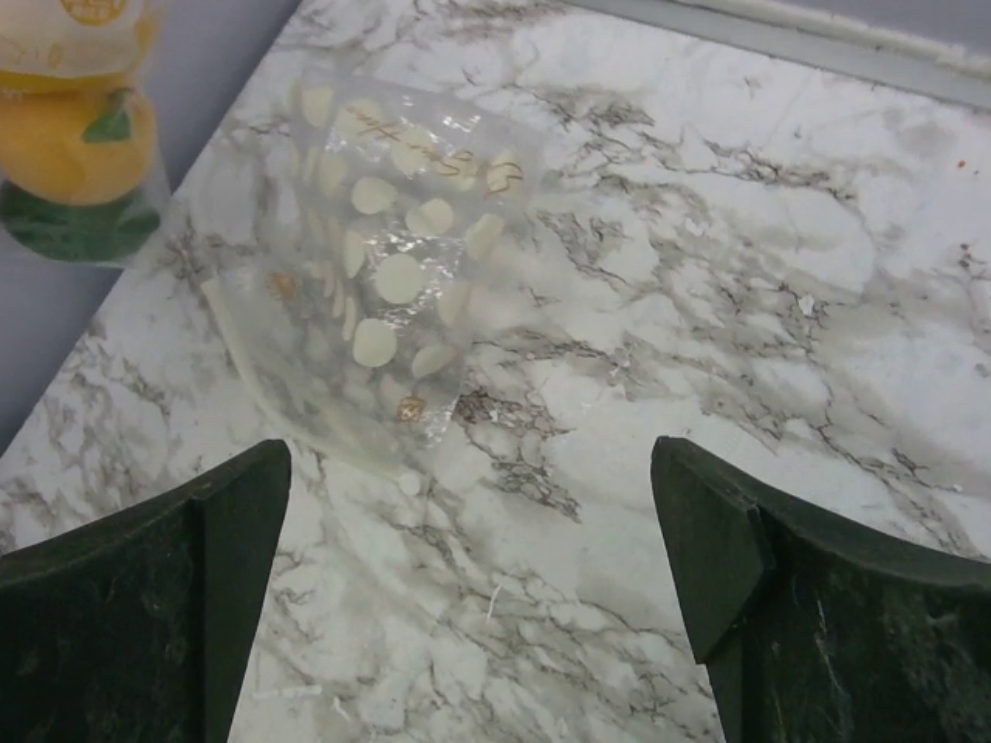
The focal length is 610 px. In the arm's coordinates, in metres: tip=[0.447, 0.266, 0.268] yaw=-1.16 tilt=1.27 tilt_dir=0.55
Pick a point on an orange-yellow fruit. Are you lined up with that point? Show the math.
Orange-yellow fruit: at (73, 147)
Where the gripper would land, going straight down: (644, 538)
Error right in the image: about -0.241 m
Error up in the image: about 0.190 m
Image right, in the arm's axes = (cos(yaw), sin(yaw)) = (cos(-1.16), sin(-1.16)) = (0.399, -0.917)
Image up, in the arm's axes = (-sin(yaw), cos(yaw)) = (0.917, 0.399)
Move = error right * image right + error up * image up = -0.241 * (0.399, -0.917) + 0.190 * (0.917, 0.399) = (0.078, 0.297) m
New position = tip + move = (0.447, 0.266) + (0.078, 0.297) = (0.525, 0.563) m
Distance to move = sqrt(0.078^2 + 0.297^2) = 0.307 m
Lined up (within 0.02 m)? 0.307 >= 0.02, so no
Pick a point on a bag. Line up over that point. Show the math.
Bag: at (373, 380)
Where the gripper would land, going straight down: (644, 538)
Error right in the image: about -0.193 m
Error up in the image: about 0.126 m
Image right, in the arm's axes = (cos(yaw), sin(yaw)) = (cos(-1.16), sin(-1.16)) = (0.399, -0.917)
Image up, in the arm's axes = (-sin(yaw), cos(yaw)) = (0.917, 0.399)
Move = error right * image right + error up * image up = -0.193 * (0.399, -0.917) + 0.126 * (0.917, 0.399) = (0.039, 0.227) m
New position = tip + move = (0.447, 0.266) + (0.039, 0.227) = (0.486, 0.493) m
Distance to move = sqrt(0.039^2 + 0.227^2) = 0.230 m
Lined up before moving (within 0.02 m)? 0.230 >= 0.02, so no
